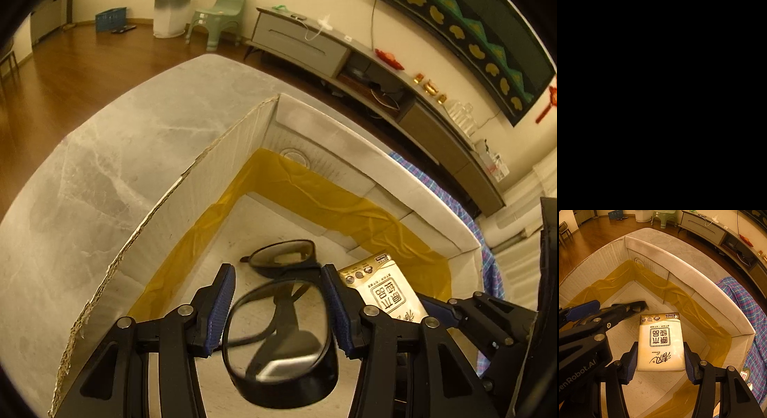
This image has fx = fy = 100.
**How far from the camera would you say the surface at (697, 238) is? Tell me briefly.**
The camera depth at the surface at (697, 238) is 1.14 m.

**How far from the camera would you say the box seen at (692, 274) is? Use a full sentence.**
The camera depth at the box seen at (692, 274) is 0.09 m.

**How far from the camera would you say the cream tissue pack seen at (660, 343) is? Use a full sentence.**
The camera depth at the cream tissue pack seen at (660, 343) is 0.10 m.

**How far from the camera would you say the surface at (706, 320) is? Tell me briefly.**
The camera depth at the surface at (706, 320) is 0.13 m.

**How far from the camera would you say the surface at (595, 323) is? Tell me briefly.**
The camera depth at the surface at (595, 323) is 0.06 m.

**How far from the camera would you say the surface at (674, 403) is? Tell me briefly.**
The camera depth at the surface at (674, 403) is 0.10 m.

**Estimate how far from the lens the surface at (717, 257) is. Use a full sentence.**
The surface at (717, 257) has a depth from the camera of 1.02 m.

